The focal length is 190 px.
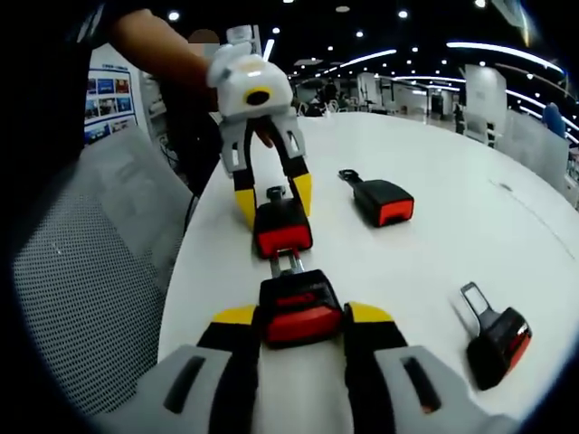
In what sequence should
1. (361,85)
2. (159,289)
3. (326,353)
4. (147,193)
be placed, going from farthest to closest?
1. (361,85)
2. (147,193)
3. (159,289)
4. (326,353)

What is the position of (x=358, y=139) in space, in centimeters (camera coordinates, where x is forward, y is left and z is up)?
(52.0, -18.7, 25.0)

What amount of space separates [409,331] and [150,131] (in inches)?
99.10

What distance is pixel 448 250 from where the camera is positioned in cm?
14.3

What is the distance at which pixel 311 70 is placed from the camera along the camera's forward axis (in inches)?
185.44

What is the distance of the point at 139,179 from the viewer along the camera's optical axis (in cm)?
19.7

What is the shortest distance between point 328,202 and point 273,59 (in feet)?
20.406

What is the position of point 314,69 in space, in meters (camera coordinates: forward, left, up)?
(4.659, -0.564, 4.907)

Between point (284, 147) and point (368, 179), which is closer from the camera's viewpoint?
point (284, 147)

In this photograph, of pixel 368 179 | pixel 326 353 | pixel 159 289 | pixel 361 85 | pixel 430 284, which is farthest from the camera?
pixel 361 85

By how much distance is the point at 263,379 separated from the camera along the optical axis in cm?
8.6

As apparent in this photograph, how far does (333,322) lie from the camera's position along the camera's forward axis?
100mm

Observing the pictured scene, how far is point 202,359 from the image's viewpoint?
50 millimetres

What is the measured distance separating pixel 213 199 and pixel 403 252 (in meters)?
0.287

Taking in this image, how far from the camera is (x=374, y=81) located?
430.9 cm

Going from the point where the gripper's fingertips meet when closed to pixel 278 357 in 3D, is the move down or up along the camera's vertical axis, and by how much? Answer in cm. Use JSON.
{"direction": "down", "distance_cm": 2.4}

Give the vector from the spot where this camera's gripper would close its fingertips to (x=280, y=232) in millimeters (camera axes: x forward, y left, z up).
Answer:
(34, 17, 53)

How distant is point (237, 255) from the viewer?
0.597 ft

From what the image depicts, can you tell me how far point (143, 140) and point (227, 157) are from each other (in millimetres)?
187

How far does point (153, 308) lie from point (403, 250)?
255 mm

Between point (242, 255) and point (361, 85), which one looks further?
point (361, 85)

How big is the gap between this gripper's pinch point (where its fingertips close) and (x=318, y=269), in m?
0.031

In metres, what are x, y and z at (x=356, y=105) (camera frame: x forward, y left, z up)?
(4.462, -1.690, 3.289)

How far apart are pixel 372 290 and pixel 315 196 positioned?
157 mm

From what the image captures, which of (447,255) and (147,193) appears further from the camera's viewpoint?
(147,193)

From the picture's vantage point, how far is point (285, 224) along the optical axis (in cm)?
16.0

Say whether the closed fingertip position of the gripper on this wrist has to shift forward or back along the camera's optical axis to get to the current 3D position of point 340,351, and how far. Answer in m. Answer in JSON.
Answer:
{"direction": "back", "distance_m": 0.029}
